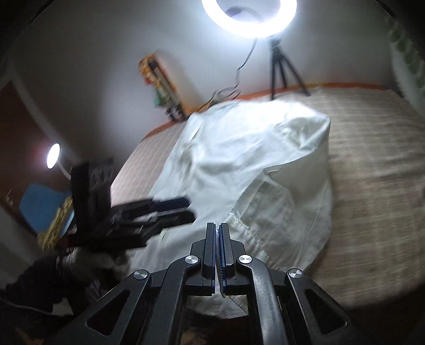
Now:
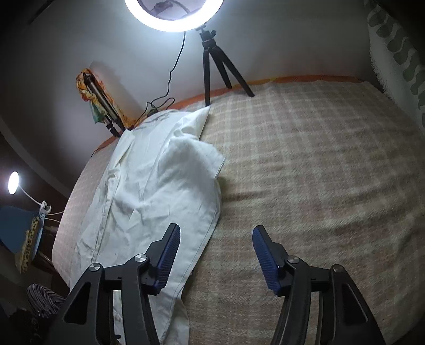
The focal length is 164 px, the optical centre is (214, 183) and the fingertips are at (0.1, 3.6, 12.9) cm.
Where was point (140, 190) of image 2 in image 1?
[231, 156]
